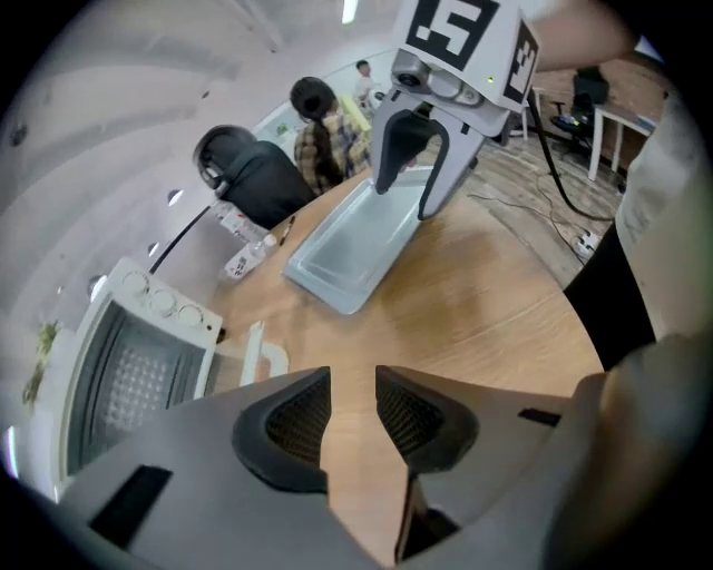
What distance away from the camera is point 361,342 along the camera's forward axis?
169 mm

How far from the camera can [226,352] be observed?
27.9 cm

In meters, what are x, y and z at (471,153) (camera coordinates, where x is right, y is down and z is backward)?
(0.089, -0.100, -0.090)

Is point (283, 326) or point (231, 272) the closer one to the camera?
point (283, 326)

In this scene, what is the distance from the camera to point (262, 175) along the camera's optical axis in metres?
0.439

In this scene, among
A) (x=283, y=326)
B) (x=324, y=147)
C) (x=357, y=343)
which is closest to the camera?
(x=357, y=343)

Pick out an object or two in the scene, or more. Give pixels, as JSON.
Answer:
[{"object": "wire rack", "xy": [139, 384]}]

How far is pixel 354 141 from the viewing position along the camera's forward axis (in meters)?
0.646

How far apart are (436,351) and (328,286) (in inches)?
6.21

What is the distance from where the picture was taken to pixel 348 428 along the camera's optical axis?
0.125 m

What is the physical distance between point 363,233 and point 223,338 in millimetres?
378

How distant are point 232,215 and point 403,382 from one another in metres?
0.536

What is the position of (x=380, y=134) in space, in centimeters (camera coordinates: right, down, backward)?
(2.7, -14.9, -12.9)

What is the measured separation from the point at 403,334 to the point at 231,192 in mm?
706

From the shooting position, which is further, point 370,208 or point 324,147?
point 324,147

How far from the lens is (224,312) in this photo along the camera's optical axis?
1.287 feet

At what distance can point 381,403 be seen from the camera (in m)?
0.094

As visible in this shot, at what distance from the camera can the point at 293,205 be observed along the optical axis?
22.37 inches
